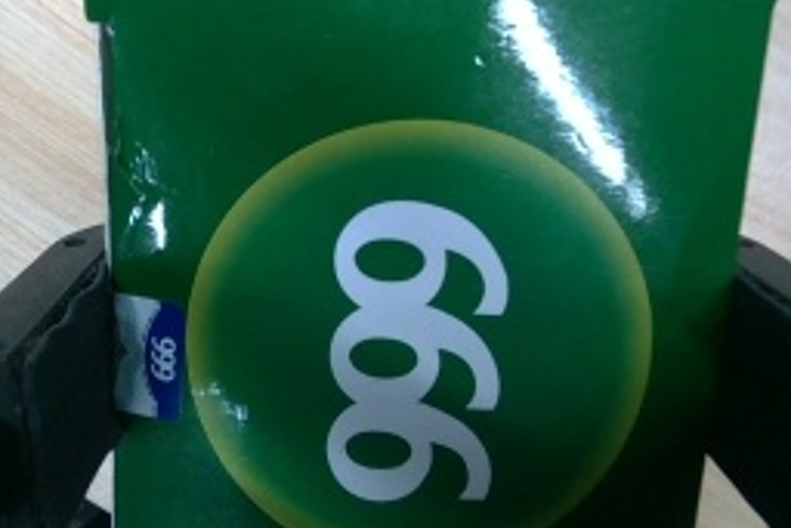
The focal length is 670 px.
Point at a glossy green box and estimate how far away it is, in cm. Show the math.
Pixel: (431, 159)
Opposite edges: (115, 274), (730, 274)
Span in the image = 730 - 115 = 615 px
True span ~ 7.2 cm
Distance = focal length * true span / span in the image = 670 * 7.2 / 615 = 7.8 cm
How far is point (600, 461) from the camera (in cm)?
8.0
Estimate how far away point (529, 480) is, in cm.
8.1
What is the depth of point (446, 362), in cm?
7.8
